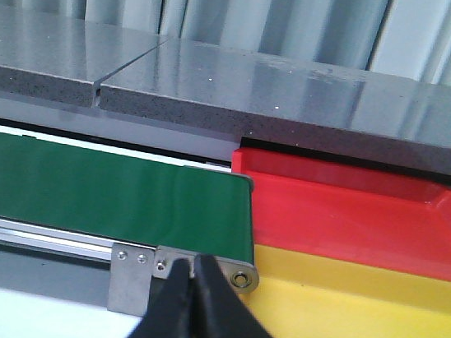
Please give the horizontal and the vertical move that line up the jaws with the yellow plastic tray at (361,323). (Unit: m) Round it. Format: JSON Use signs: + is right and down.
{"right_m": 0.15, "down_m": 0.18}
How far is the long matte green belt at (23,178) from the end of the gripper fingers (m)? Round it. Format: JSON
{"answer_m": 0.30}
